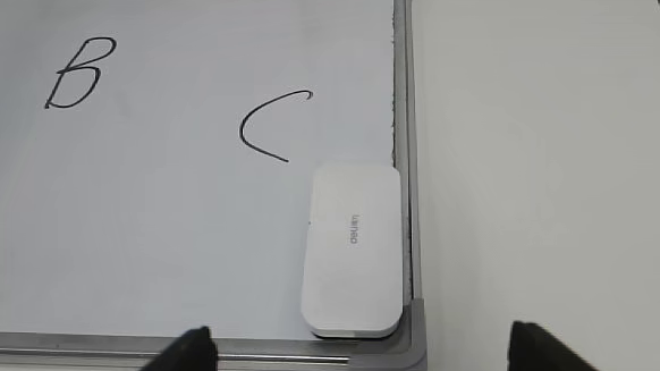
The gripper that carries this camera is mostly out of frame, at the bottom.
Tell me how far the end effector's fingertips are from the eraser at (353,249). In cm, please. The eraser at (353,249) is 23.3cm away.
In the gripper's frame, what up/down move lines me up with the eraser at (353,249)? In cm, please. Move the gripper 7.5cm down.
